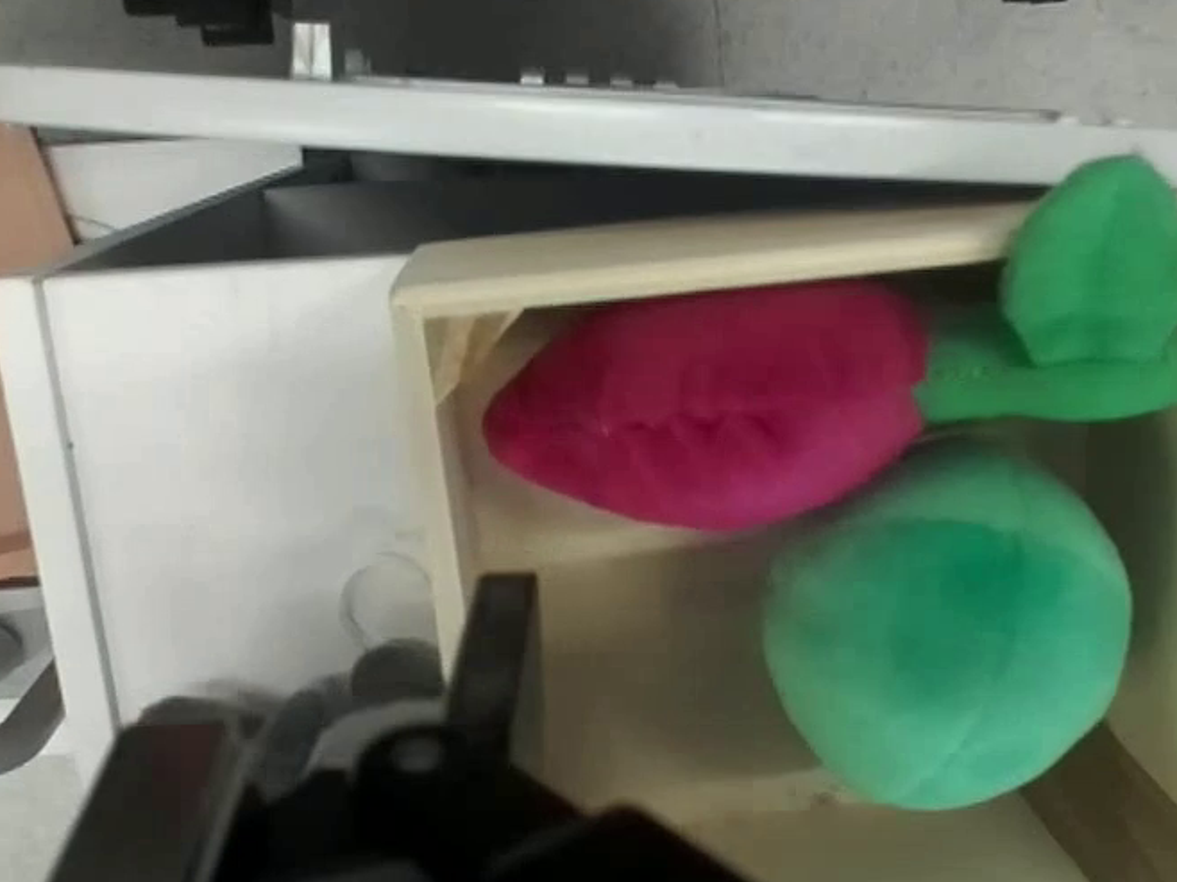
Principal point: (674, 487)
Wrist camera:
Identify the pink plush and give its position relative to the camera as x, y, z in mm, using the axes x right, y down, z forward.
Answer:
[7, -12, 208]
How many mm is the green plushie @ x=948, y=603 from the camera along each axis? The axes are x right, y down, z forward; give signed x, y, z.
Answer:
[46, 20, 212]
